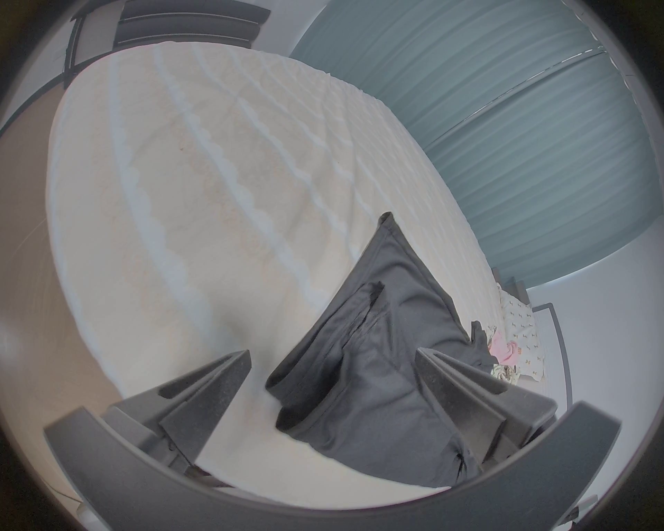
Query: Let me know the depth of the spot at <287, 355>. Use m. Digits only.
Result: 0.12
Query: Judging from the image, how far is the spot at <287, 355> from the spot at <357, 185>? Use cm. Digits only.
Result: 24
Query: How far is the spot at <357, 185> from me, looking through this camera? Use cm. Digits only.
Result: 25
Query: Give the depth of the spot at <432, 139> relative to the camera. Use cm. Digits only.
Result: 110
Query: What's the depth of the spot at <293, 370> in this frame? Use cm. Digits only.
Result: 11
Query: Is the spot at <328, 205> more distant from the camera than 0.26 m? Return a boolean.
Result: False
